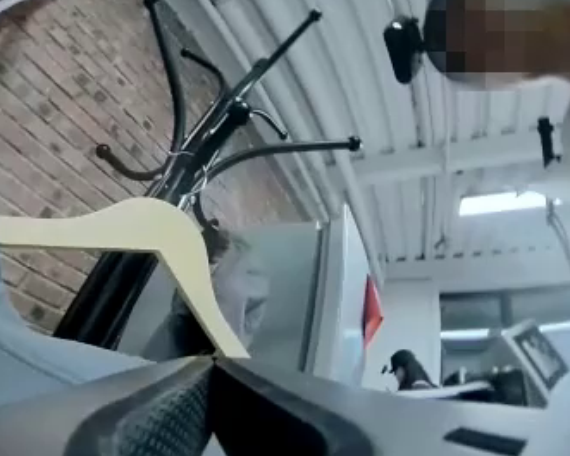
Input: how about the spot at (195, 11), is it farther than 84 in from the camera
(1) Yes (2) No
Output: (2)
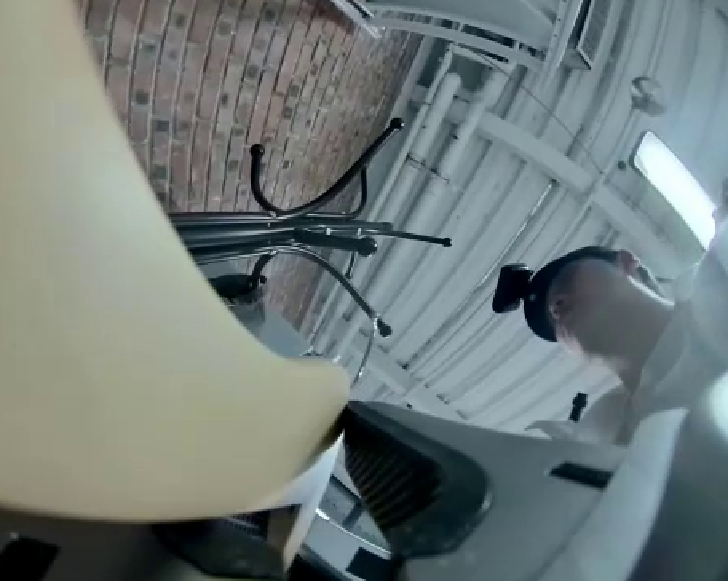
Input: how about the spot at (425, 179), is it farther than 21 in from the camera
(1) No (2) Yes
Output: (2)
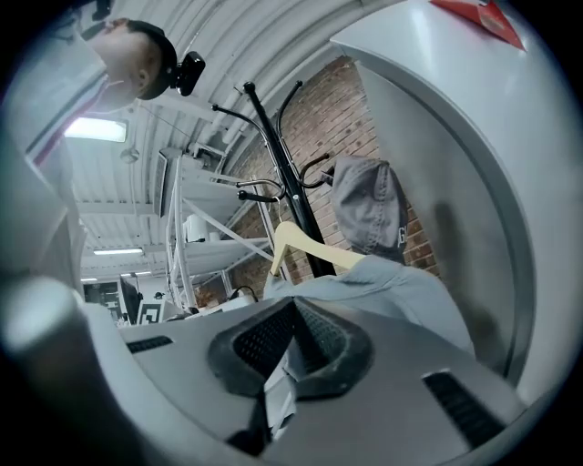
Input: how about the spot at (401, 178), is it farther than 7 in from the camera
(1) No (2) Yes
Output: (2)
